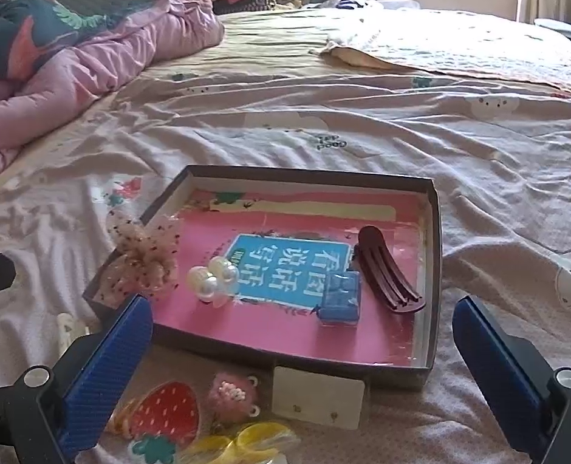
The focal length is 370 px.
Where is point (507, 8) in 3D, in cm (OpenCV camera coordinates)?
(159.8, -157.2, 197.5)

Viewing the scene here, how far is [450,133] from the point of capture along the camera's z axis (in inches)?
19.52

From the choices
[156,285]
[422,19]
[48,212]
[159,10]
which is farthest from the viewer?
[422,19]

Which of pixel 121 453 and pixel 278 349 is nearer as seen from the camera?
pixel 121 453

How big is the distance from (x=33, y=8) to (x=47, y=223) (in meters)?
0.658

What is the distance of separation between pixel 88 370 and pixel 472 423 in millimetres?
244

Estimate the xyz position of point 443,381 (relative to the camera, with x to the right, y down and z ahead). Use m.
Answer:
(0.117, 0.115, 0.248)

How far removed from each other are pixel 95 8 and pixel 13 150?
125.4cm

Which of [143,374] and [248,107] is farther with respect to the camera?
[248,107]

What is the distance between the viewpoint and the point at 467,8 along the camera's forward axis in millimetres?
2128

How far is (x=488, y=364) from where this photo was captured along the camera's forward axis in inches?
3.42

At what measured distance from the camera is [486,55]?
0.818 m

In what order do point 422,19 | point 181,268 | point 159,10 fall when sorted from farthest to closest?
point 422,19 → point 159,10 → point 181,268

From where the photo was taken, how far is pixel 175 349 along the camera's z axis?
0.301m

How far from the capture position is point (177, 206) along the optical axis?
0.449 meters

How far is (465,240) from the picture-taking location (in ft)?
1.129

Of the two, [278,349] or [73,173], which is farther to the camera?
[73,173]

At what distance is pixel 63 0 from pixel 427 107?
177.0cm

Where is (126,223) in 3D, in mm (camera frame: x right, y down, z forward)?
(-161, -6, 355)

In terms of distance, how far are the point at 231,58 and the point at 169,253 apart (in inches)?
33.87

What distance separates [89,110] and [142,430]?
86.5 centimetres

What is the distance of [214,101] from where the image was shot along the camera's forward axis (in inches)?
27.82

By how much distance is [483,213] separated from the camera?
34.8 cm
